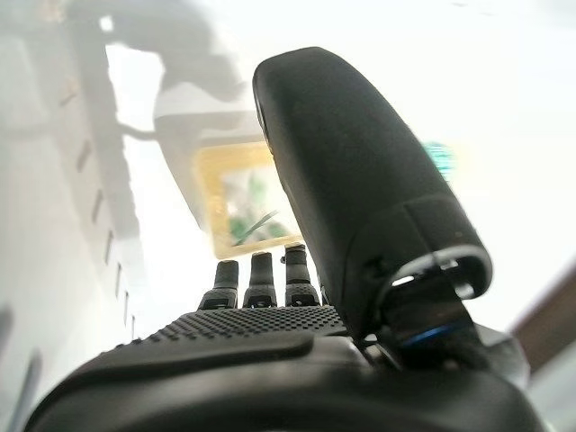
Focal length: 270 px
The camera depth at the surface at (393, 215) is 45 millimetres.
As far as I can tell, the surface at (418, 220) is 44 millimetres from the camera.
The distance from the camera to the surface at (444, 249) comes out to 43 millimetres.
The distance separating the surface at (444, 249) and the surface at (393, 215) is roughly 9 millimetres.
